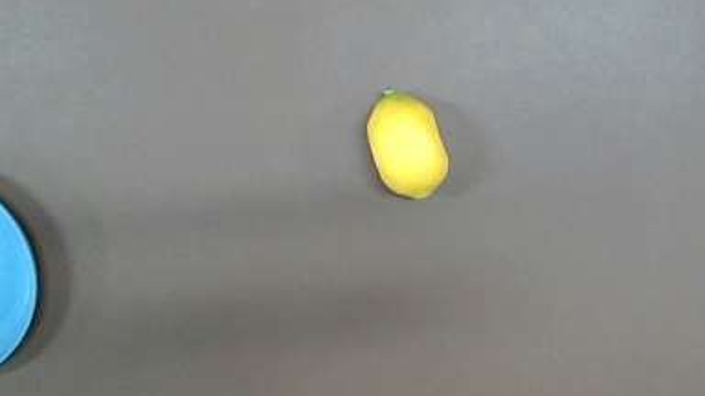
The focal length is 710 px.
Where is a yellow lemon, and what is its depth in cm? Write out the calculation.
Position in the image: (408, 147)
Edge pixels: (388, 90), (423, 196)
Apparent size = √((423 − 388)² + (196 − 90)²) = 112 px
Physical size ≈ 9.3 cm
Depth = focal length × physical size / apparent size = 710 × 9.3 / 112 = 59.0 cm
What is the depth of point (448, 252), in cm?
62.9
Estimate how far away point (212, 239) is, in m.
0.629
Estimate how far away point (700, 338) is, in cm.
64.1
